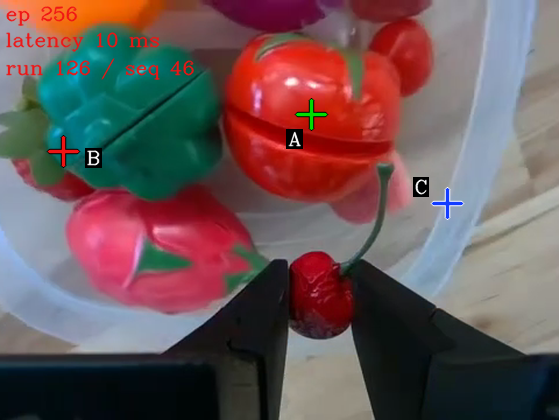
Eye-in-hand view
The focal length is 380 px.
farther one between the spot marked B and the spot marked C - the spot marked C
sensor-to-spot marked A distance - 9.9 cm
